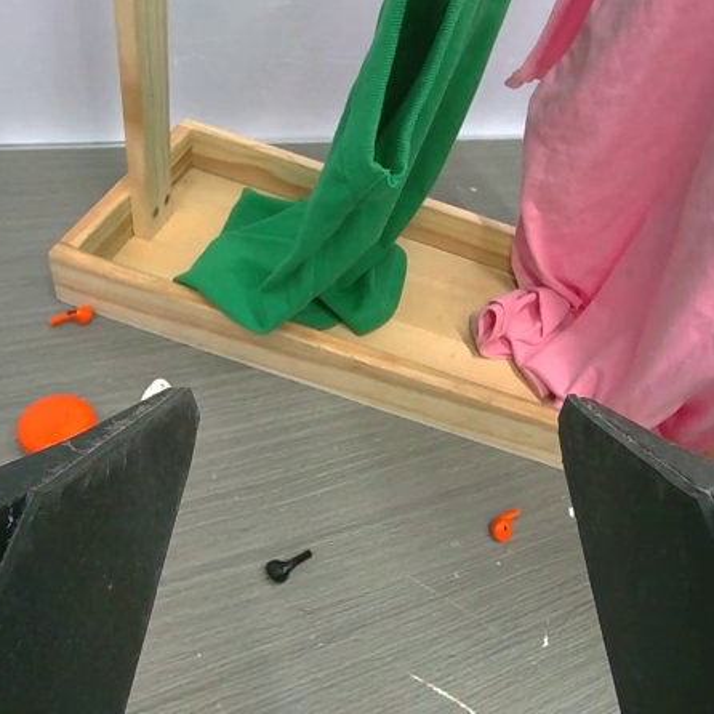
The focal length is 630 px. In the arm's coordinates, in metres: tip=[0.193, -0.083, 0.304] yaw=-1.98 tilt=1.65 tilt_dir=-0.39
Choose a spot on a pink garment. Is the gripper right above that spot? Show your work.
Pink garment: at (706, 248)
Where the gripper would land: (269, 709)
Offset right in the picture ≈ 0.237 m
Offset up in the picture ≈ 0.233 m
Picture right, in the arm's axes = (cos(yaw), sin(yaw)) = (cos(-1.98), sin(-1.98)) = (-0.398, -0.917)
Picture up, in the arm's axes = (-sin(yaw), cos(yaw)) = (0.917, -0.398)
Move = offset right × picture right + offset up × picture up = 0.237 × (-0.398, -0.917) + 0.233 × (0.917, -0.398) = (0.119, -0.310) m
Target = tip + move = (0.193, -0.083) + (0.119, -0.310) = (0.312, -0.393) m
Distance to move = √(0.119² + (-0.310)²) = 0.332 m
Lined up (within 0.02 m)? 0.332 ≥ 0.02, so no
